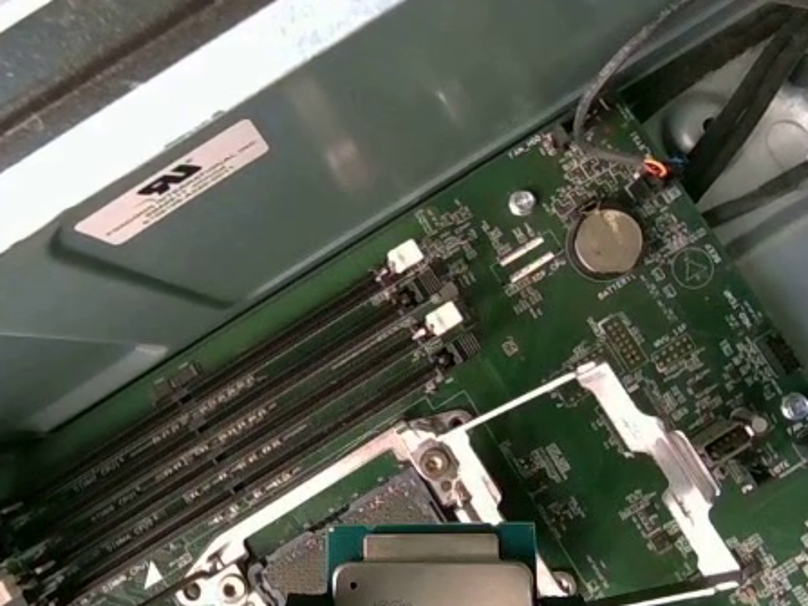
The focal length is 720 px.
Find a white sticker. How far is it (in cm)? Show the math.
Pixel: (239, 145)
Opposite edges: (92, 238), (258, 132)
Size in the image = sqrt((258 - 92)^2 + (238 - 132)^2) = 197 px
Real size: about 3.1 cm
Depth = focal length * real size / size in the image = 720 * 3.1 / 197 = 11.3 cm
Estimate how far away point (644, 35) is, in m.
0.178
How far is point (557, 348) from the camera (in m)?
0.215
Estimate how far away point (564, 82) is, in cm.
19.2
